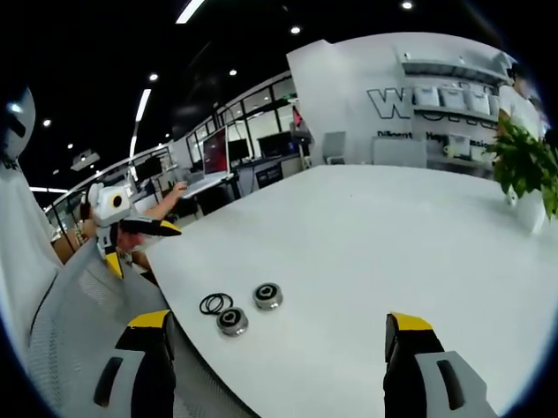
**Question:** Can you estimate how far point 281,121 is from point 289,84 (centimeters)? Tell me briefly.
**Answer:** Point 281,121 lies at a distance from point 289,84 of about 86.4 cm.

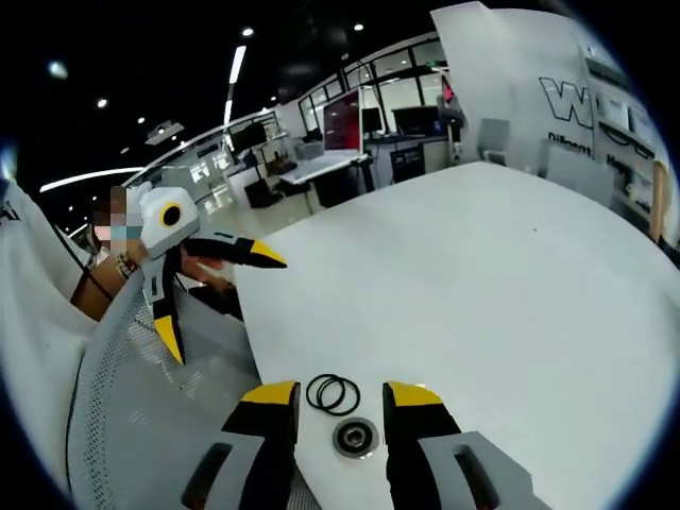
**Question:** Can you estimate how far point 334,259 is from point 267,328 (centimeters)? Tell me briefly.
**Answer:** Point 334,259 lies at a distance from point 267,328 of about 18.1 cm.

